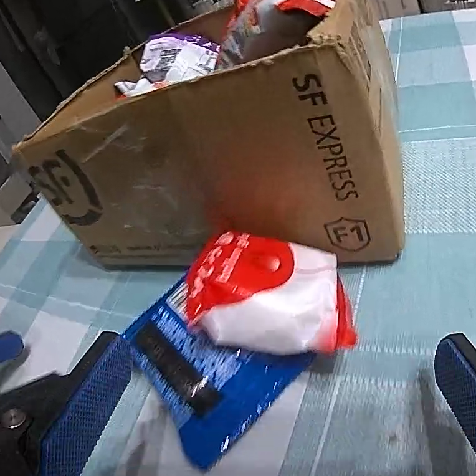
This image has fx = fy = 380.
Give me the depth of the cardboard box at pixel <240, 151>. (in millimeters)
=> 150 mm.
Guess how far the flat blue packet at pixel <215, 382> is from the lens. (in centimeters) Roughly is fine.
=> The camera is 15 cm from the flat blue packet at pixel <215, 382>.
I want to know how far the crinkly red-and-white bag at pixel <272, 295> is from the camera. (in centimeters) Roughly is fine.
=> It's 14 cm away.
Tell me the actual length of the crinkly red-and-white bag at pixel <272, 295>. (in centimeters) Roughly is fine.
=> I'd guess 7 cm.
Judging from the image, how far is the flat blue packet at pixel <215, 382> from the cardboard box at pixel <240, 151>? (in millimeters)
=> 94 mm or so.
